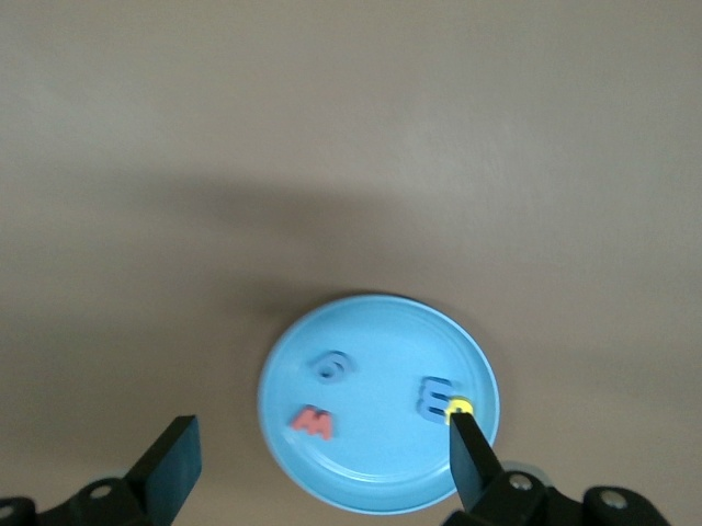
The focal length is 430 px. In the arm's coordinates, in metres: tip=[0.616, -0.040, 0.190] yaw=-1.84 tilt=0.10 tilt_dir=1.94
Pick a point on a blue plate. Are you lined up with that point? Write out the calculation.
Blue plate: pixel (364, 378)
Where the gripper would land: (355, 301)
Error right in the picture: about 0.006 m
Error up in the picture: about -0.074 m
Picture right, in the arm's axes = (cos(yaw), sin(yaw)) = (cos(-1.84), sin(-1.84)) = (-0.266, -0.964)
Picture up, in the arm's axes = (-sin(yaw), cos(yaw)) = (0.964, -0.266)
Move = error right * picture right + error up * picture up = 0.006 * (-0.266, -0.964) + (-0.074) * (0.964, -0.266) = (-0.073, 0.014) m
Goal = tip + move = (0.616, -0.040) + (-0.073, 0.014) = (0.543, -0.026) m
Length of the move = sqrt((-0.073)^2 + 0.014^2) = 0.074 m
Lined up (within 0.02 m)? 0.074 >= 0.02, so no
